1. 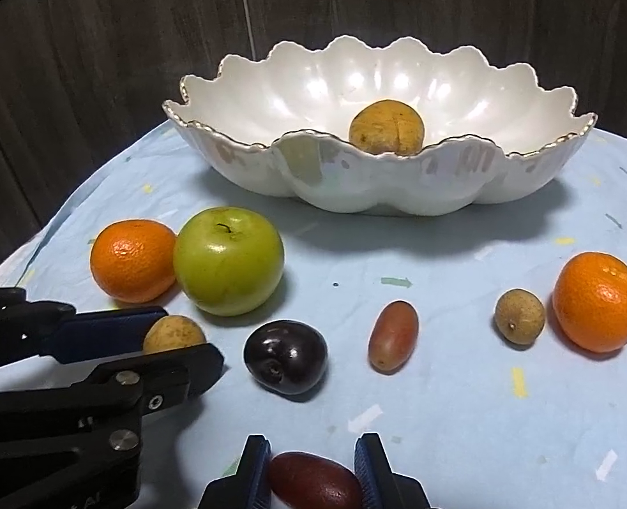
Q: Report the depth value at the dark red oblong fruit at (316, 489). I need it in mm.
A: About 94 mm
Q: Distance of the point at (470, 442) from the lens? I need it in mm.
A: About 115 mm
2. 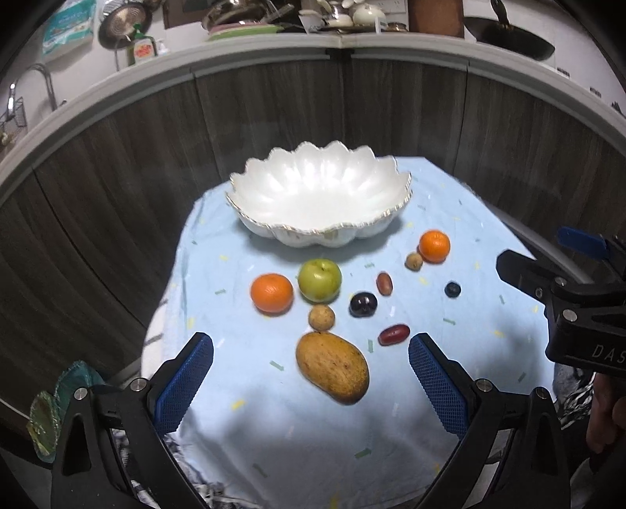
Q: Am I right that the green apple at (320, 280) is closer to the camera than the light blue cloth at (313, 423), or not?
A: No
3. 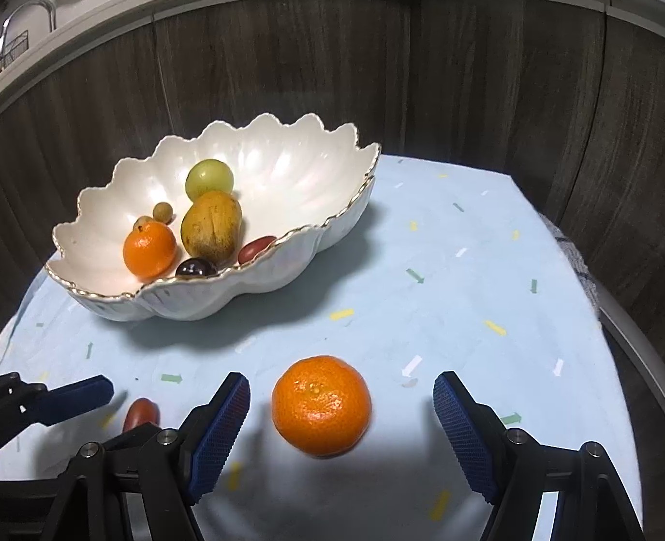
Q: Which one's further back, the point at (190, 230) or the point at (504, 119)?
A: The point at (504, 119)
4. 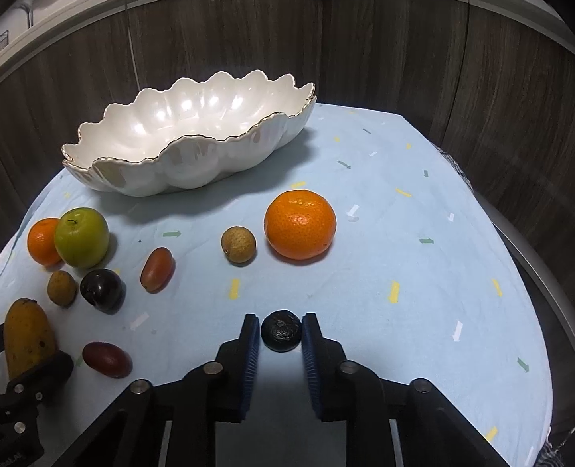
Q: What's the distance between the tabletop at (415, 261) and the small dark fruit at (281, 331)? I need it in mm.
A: About 103 mm
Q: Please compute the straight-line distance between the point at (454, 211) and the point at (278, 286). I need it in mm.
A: About 176 mm
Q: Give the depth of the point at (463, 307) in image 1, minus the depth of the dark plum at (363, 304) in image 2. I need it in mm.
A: -75 mm
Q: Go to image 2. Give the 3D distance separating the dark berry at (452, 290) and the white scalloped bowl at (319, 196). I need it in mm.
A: About 271 mm
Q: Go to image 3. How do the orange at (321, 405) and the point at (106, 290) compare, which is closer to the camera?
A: The orange at (321, 405)
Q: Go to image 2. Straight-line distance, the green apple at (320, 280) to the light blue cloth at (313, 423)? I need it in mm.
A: About 139 mm
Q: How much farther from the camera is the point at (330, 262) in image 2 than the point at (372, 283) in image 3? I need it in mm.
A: 58 mm
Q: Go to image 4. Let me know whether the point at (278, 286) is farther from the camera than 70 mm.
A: Yes
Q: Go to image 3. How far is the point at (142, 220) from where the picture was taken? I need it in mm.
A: About 231 mm
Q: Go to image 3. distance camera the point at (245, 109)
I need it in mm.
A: About 440 mm
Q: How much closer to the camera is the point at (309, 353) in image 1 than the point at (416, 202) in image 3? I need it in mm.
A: 148 mm
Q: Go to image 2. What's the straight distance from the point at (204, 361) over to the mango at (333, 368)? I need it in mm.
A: About 116 mm
